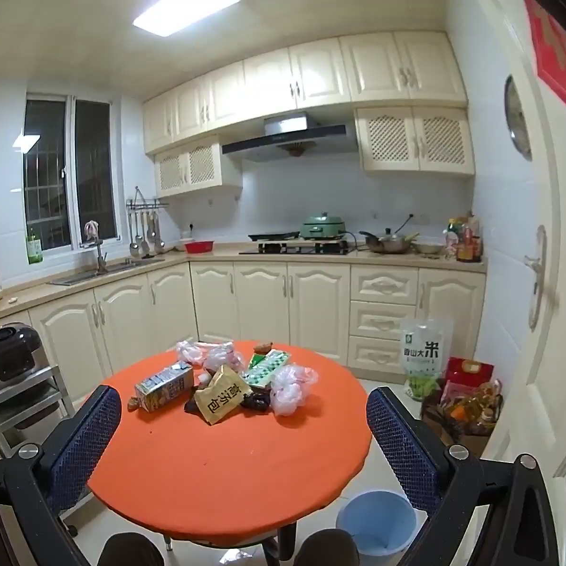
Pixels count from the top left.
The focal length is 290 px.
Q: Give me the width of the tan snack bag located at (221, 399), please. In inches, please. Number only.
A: 2.5
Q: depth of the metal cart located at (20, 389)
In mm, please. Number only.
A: 661
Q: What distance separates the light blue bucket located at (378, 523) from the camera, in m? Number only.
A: 0.699
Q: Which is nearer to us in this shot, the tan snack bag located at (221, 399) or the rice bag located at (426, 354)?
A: tan snack bag
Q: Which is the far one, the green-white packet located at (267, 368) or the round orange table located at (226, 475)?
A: green-white packet
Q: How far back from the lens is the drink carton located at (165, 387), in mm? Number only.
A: 520
